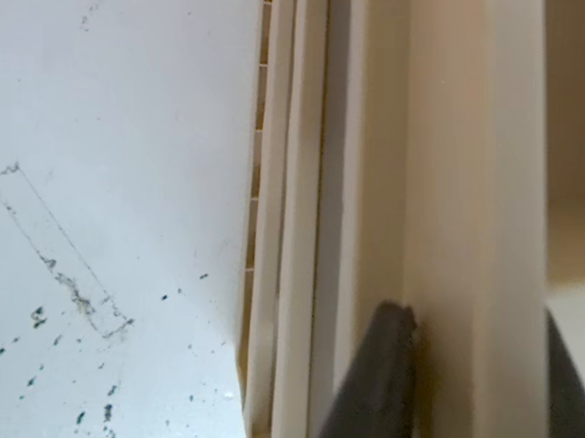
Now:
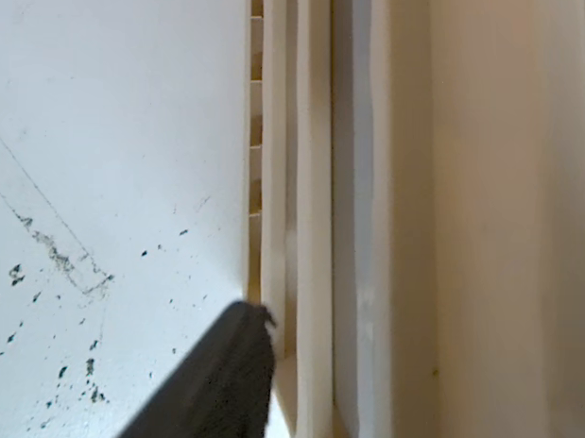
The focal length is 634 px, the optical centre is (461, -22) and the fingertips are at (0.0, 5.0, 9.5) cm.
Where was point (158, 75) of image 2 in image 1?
[179, 117]
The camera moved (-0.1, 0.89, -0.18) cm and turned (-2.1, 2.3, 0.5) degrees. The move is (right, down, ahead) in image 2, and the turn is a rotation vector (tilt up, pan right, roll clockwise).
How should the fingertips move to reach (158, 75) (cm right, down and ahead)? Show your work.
Same point in image 1: (179, 117)
Lens distortion: small, but non-square pixels can throw off triangulation
Depth by eye ≈ 30.6 cm
Right of the camera ≈ -14.7 cm
Down from the camera ≈ 4.4 cm
From the fingertips = (right, down, depth) - fingertips = (-14.7, 4.4, 30.6) - (0.0, 5.0, 9.5) = (-14.7, -0.6, 21.1) cm
Between the fingers? no
